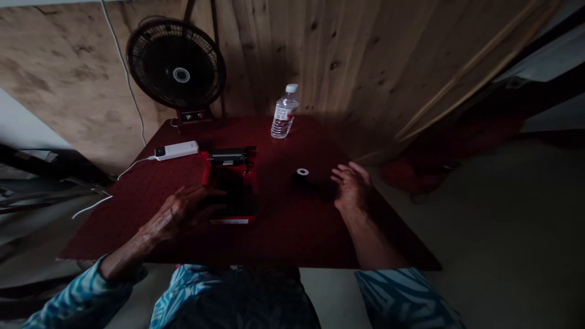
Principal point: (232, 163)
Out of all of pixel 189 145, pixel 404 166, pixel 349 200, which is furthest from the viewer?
pixel 404 166

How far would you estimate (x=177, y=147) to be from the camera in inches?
20.15

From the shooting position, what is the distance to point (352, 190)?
29.3cm

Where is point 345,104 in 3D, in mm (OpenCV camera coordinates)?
(641, -441, 832)

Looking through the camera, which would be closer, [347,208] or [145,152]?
[347,208]

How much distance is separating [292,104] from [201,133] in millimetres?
367

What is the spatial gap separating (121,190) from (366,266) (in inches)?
22.86

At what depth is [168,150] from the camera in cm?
50.2

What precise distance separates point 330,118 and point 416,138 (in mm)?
792

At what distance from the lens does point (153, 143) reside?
587 mm

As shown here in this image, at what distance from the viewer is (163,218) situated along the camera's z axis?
206 millimetres

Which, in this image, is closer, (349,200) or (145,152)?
(349,200)

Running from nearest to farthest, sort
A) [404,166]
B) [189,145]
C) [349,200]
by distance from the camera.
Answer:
[349,200], [189,145], [404,166]

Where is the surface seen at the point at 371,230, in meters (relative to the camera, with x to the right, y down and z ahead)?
(0.251, 0.161, 0.264)

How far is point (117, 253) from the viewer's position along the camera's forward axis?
0.705 feet

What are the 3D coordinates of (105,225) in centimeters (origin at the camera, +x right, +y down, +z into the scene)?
(-29.6, 19.3, 34.1)

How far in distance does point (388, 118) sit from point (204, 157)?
1.258 m

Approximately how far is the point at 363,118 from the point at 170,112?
117.3cm

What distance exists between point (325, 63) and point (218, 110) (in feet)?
1.872

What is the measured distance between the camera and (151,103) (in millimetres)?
825

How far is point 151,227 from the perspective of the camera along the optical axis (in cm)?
20.9

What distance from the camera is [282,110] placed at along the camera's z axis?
463 mm
